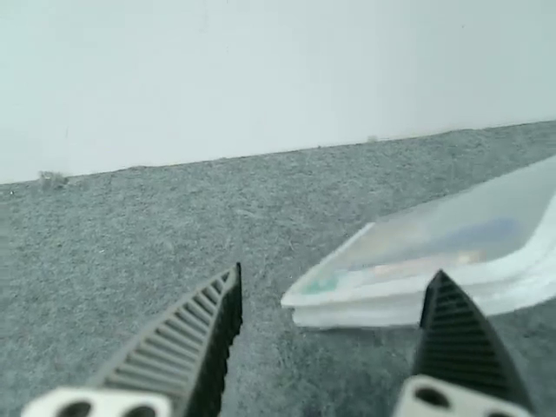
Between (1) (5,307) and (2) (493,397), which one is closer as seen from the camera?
(2) (493,397)

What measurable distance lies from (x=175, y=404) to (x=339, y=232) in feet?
1.01

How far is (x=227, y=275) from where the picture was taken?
4.78 inches

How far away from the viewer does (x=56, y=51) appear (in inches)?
15.49

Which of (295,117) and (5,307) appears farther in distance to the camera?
(295,117)

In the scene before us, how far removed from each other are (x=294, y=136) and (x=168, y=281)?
0.26 meters

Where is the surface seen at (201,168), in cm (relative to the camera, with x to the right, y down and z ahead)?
(-8.9, -5.0, 45.4)

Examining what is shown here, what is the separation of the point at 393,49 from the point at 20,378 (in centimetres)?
47.2

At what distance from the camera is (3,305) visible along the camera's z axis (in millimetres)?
324

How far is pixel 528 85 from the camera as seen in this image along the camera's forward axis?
507 mm

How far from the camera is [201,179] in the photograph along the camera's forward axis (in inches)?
17.29

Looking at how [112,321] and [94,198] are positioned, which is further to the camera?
[94,198]

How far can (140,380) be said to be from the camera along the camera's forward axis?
0.08 m

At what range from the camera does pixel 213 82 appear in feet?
1.46

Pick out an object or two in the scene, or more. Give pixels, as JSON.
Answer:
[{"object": "pouch", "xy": [434, 252]}]

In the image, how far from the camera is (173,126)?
0.47 metres

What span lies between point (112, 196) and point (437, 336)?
40.2cm

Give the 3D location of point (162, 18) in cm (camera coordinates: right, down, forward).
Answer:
(-11.3, -19.1, 38.9)
